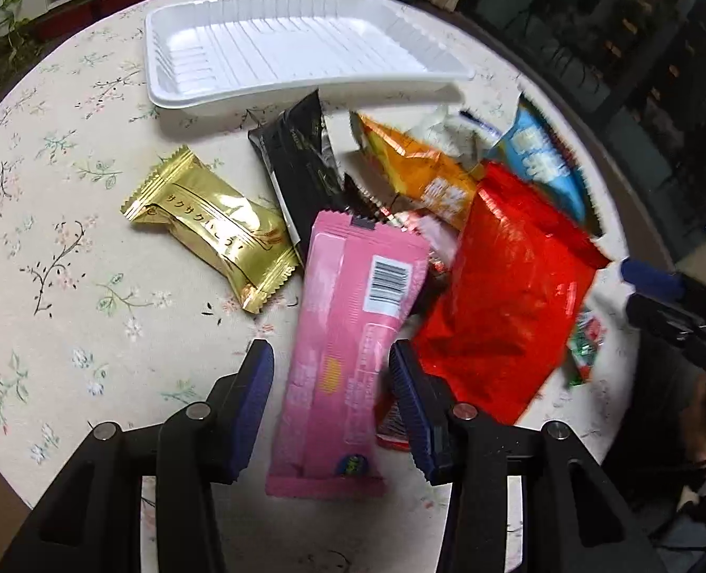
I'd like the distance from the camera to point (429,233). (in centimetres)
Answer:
Point (429,233) sits about 15.6 cm away.
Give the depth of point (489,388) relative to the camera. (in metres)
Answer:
Close to 0.109 m.
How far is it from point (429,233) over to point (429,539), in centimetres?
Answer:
Straight line: 15.4 cm.
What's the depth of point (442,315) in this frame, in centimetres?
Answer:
It's roughly 11.5 cm from the lens.
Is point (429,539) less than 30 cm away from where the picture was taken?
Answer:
yep
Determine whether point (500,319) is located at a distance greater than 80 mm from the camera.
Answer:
yep
